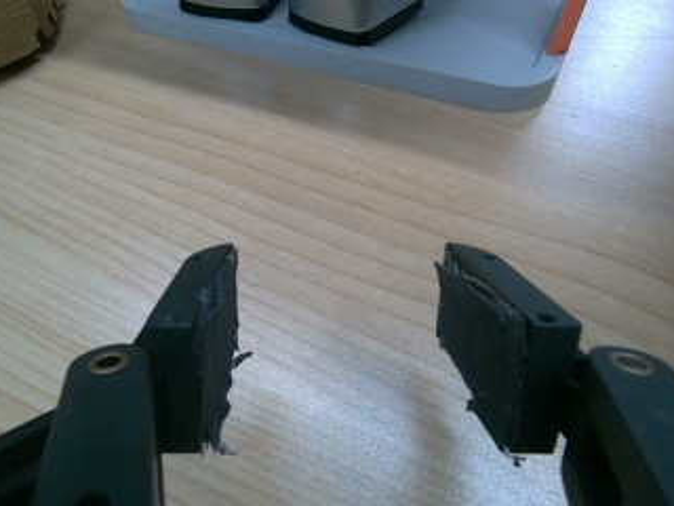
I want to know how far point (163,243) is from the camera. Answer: 0.159 m
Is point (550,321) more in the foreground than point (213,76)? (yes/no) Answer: Yes
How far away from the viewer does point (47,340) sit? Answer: 0.136 m
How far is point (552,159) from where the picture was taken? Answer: 0.180 m
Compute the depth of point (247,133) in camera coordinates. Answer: 0.195 m
